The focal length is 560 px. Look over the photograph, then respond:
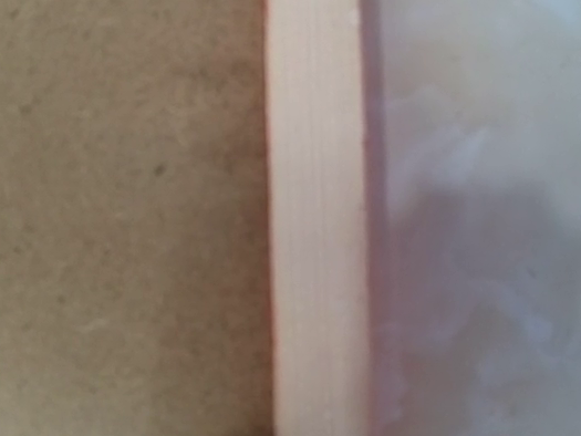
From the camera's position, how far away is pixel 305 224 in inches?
3.68

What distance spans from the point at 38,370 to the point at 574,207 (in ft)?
0.354

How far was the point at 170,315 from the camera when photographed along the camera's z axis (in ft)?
0.317

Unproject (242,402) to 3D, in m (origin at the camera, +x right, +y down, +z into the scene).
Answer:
(-0.008, 0.032, 0.096)

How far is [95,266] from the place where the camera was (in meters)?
0.097

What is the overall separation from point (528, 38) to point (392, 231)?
0.049m

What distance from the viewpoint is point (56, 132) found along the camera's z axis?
0.101m

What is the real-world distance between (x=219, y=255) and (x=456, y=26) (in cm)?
6.4

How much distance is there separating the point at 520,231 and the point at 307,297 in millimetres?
45

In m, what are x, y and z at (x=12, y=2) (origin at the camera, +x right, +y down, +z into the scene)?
(-0.056, -0.043, 0.103)

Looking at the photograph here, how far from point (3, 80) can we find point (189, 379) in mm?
68

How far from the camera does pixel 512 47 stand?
0.349 ft

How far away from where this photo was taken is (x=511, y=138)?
0.106m

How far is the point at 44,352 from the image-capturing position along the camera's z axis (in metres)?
0.097

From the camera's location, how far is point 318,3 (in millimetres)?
92

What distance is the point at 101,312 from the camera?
9.7 centimetres

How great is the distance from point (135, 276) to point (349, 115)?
0.151 feet

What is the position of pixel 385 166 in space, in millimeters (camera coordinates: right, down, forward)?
(18, -10, 106)
